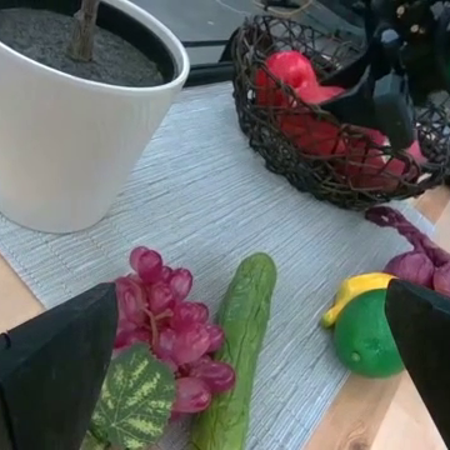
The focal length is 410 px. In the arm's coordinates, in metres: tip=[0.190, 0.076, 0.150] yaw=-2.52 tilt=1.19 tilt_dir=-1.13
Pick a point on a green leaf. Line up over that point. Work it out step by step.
Green leaf: at (138, 393)
Going straight down, the gripper lands at: (132, 436)
Offset right in the picture: about -0.001 m
Offset up in the picture: about 0.019 m
Picture right, in the arm's axes = (cos(yaw), sin(yaw)) = (cos(-2.52), sin(-2.52)) = (-0.813, -0.582)
Picture up, in the arm's axes = (-sin(yaw), cos(yaw)) = (0.582, -0.813)
Move = offset right * picture right + offset up * picture up = -0.001 * (-0.813, -0.582) + 0.019 * (0.582, -0.813) = (0.012, -0.015) m
New position = tip + move = (0.190, 0.076) + (0.012, -0.015) = (0.202, 0.061) m
Distance to move = sqrt(0.012^2 + (-0.015)^2) = 0.019 m
Lined up to begin with (within 0.02 m)? 0.019 < 0.02, so yes
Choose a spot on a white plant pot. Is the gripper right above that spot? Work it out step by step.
White plant pot: at (65, 126)
Going straight down, the gripper lands at: (132, 436)
Offset right in the picture: about -0.074 m
Offset up in the picture: about 0.130 m
Picture right, in the arm's axes = (cos(yaw), sin(yaw)) = (cos(-2.52), sin(-2.52)) = (-0.813, -0.582)
Picture up, in the arm's axes = (-sin(yaw), cos(yaw)) = (0.582, -0.813)
Move = offset right * picture right + offset up * picture up = -0.074 * (-0.813, -0.582) + 0.130 * (0.582, -0.813) = (0.136, -0.063) m
New position = tip + move = (0.190, 0.076) + (0.136, -0.063) = (0.326, 0.013) m
Distance to move = sqrt(0.136^2 + (-0.063)^2) = 0.150 m
Lined up (within 0.02 m)? 0.150 >= 0.02, so no
